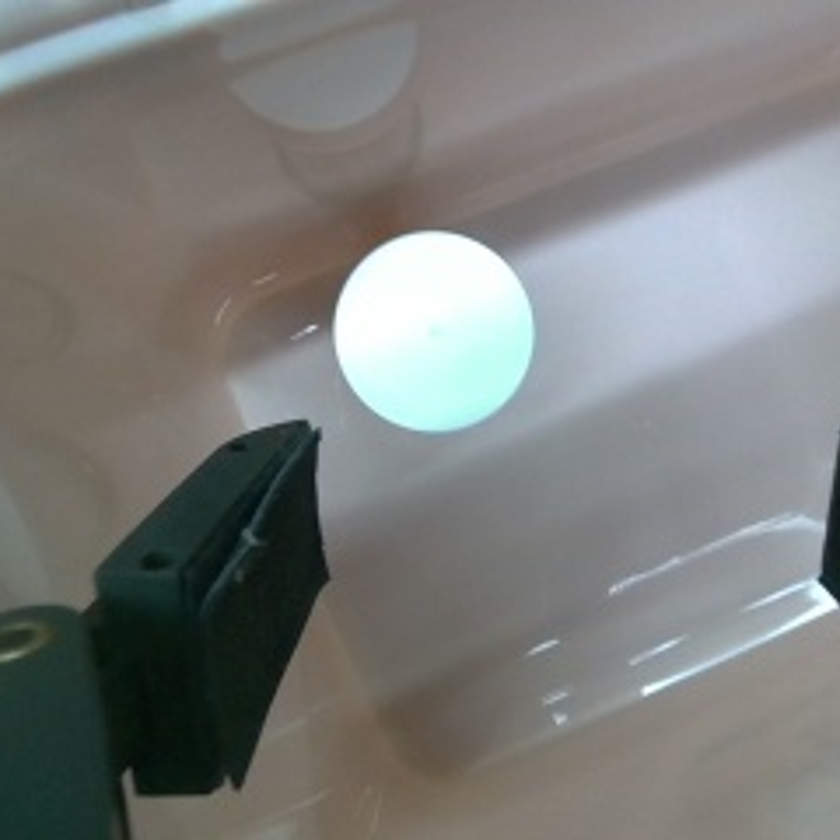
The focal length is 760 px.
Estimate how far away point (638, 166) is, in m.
0.210
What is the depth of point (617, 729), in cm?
21.6
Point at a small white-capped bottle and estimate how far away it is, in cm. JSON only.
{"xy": [435, 334], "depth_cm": 15.2}
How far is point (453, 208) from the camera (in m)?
0.205
